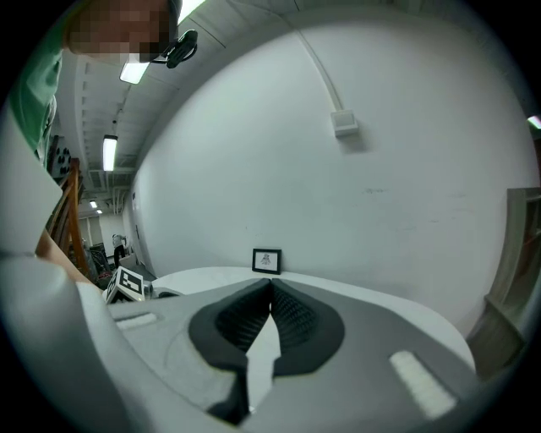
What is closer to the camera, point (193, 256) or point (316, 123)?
point (316, 123)

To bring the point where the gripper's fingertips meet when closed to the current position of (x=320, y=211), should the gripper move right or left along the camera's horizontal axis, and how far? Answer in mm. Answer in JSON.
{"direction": "right", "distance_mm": 198}

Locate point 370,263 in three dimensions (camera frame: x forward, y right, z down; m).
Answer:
(0.399, 0.379, 0.185)

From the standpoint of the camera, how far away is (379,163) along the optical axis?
1.177 feet

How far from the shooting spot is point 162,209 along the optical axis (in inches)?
46.08

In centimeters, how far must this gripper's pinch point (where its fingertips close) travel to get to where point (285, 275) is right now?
47.9

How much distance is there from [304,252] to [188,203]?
0.888 m

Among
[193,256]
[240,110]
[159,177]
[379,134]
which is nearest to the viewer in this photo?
[379,134]

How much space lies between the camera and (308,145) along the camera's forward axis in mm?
467

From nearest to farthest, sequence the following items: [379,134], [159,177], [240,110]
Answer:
1. [379,134]
2. [240,110]
3. [159,177]

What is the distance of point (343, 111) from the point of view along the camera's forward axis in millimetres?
350

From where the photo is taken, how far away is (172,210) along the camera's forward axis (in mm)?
1035

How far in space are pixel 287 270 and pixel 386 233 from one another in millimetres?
435

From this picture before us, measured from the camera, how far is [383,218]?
37.1 centimetres

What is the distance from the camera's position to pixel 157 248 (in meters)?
1.441

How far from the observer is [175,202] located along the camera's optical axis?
0.993 m

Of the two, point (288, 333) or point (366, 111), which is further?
point (366, 111)

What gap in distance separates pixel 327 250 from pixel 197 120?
4.003 feet

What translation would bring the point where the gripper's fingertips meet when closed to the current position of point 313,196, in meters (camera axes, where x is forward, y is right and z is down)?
(0.376, 0.170, -0.126)

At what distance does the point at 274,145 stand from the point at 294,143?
0.309 feet

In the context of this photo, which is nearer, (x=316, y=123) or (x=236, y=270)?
(x=316, y=123)

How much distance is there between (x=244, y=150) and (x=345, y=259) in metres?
0.675

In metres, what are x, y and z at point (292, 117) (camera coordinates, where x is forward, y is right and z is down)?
(0.475, 0.094, -0.430)

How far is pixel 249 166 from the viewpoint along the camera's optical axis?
59.8 cm

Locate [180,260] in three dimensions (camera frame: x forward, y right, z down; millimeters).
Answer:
(1074, -904, 446)

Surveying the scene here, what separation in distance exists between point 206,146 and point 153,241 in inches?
70.82

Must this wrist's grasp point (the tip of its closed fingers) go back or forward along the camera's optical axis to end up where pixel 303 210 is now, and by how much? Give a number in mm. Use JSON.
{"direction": "forward", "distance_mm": 399}
